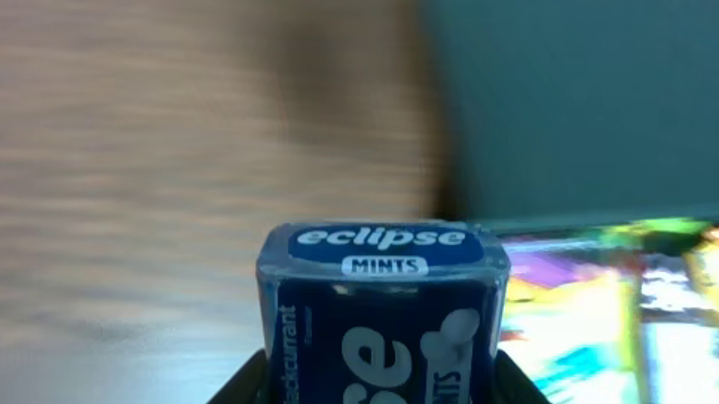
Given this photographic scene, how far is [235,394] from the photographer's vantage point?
73 mm

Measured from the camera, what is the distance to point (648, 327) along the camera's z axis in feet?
0.767

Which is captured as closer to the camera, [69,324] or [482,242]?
[482,242]

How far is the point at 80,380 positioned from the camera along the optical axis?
23.7 centimetres

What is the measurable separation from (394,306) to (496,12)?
21.5 cm

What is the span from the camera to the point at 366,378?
7.2cm

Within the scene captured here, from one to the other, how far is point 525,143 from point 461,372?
156 millimetres

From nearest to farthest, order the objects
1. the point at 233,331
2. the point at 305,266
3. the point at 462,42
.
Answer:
the point at 305,266 < the point at 462,42 < the point at 233,331

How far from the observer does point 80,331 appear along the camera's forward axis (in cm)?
23.7

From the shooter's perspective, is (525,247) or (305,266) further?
(525,247)

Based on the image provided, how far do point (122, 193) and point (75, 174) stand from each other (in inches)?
0.93

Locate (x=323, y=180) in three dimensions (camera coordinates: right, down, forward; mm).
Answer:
(-19, -11, 257)

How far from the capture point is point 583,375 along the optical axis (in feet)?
0.685

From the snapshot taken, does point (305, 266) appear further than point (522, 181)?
No

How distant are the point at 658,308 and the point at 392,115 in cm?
16.9

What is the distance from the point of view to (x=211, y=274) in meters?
0.247

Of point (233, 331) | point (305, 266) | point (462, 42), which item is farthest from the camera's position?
point (233, 331)

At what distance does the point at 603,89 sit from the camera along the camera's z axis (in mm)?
228

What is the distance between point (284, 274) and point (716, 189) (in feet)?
0.739

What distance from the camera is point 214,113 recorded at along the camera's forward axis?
248mm

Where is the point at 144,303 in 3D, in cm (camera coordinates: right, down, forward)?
(-10.7, 5.1, 24.2)

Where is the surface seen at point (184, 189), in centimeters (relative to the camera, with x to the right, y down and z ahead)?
(-8.8, -0.6, 24.6)

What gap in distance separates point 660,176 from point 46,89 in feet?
0.950
